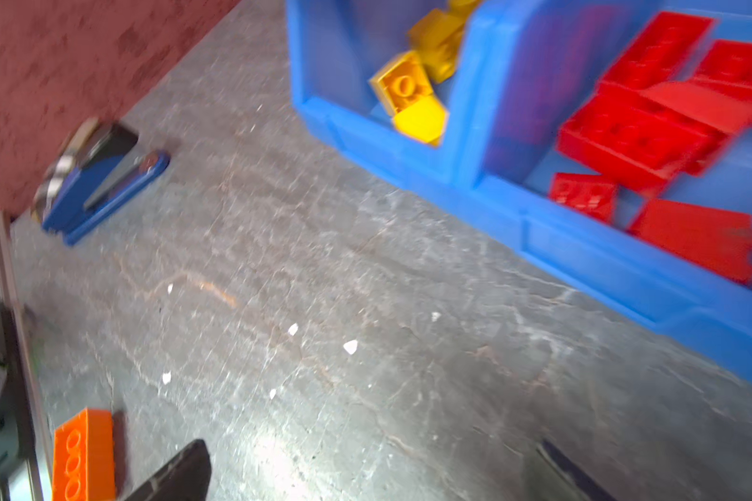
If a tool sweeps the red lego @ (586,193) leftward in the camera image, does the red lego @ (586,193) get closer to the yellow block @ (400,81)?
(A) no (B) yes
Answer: B
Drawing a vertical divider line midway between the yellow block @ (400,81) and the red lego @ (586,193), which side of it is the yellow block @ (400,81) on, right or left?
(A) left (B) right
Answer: A
